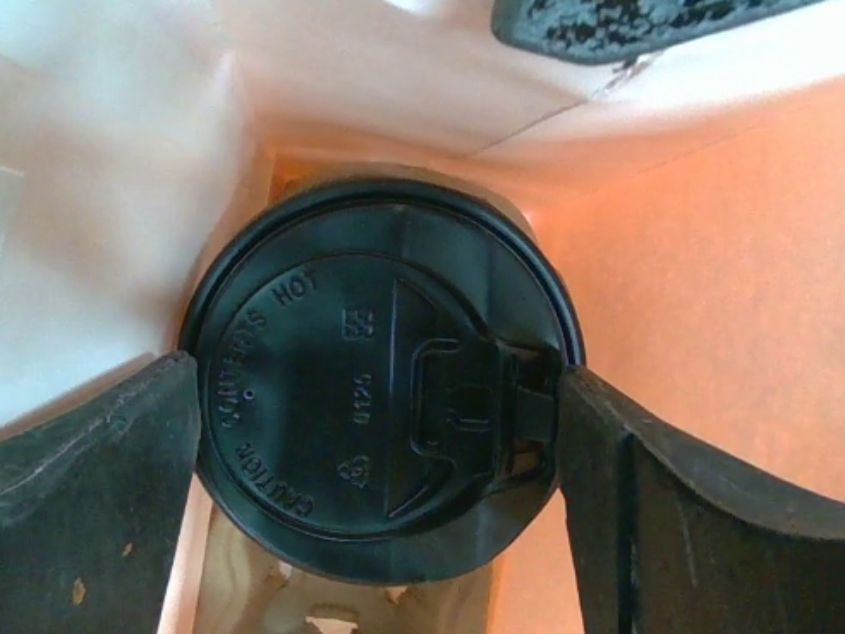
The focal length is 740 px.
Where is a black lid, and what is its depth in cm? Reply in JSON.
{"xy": [378, 334], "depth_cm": 14.7}
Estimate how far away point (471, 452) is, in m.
0.146
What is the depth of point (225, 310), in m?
0.147
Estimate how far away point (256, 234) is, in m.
0.148
